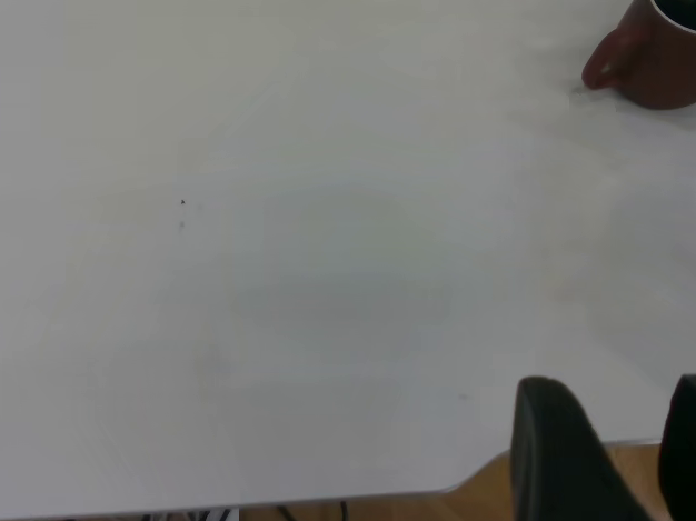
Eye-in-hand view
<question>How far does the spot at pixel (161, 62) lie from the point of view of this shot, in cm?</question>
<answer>about 60.3 centimeters</answer>
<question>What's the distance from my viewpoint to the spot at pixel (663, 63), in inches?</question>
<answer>about 20.4 inches</answer>
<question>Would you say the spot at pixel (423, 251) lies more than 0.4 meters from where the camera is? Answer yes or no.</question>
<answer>yes</answer>
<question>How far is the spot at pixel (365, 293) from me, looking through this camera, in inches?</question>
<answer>about 19.9 inches</answer>
